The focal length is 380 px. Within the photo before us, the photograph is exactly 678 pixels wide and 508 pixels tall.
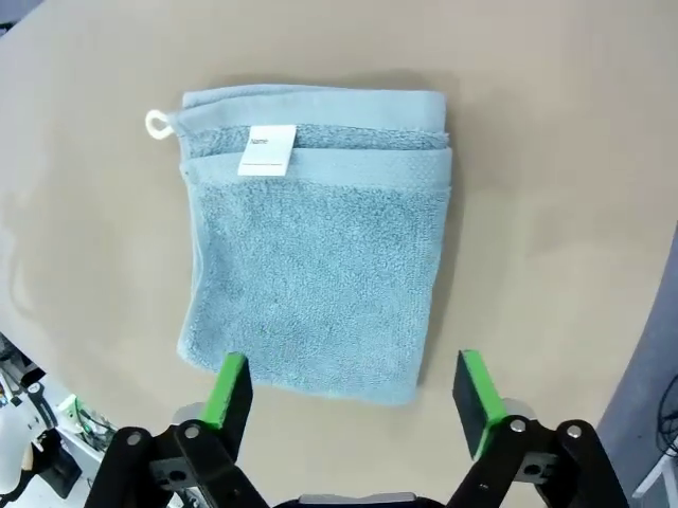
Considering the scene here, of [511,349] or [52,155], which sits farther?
[52,155]

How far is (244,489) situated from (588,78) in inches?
8.87

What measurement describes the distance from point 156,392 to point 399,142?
0.379 meters

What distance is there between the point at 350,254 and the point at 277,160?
0.064 meters

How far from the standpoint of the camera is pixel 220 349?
0.247 meters

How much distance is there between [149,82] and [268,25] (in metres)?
0.112

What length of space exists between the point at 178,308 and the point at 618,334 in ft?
1.118

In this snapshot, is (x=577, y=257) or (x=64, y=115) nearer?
(x=577, y=257)

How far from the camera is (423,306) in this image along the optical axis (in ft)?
0.679

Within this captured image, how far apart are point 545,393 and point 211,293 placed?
0.233 meters

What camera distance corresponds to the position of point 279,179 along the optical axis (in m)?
0.203

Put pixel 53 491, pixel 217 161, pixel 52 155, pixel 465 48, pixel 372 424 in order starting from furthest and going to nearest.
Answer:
pixel 53 491, pixel 52 155, pixel 372 424, pixel 217 161, pixel 465 48

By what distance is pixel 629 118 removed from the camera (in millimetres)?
152

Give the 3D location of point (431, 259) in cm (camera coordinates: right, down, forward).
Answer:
(4.8, 0.0, 19.6)

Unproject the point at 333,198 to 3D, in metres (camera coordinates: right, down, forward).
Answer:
(-0.003, -0.032, 0.198)

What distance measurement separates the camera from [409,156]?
17.5cm

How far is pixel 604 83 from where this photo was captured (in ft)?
0.497

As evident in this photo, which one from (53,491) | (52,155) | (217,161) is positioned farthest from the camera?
(53,491)

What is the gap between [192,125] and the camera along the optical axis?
0.221m

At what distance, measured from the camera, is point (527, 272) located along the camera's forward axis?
203 mm

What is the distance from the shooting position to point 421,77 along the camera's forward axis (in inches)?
7.39

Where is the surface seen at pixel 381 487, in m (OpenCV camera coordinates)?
(0.038, 0.207, 0.308)
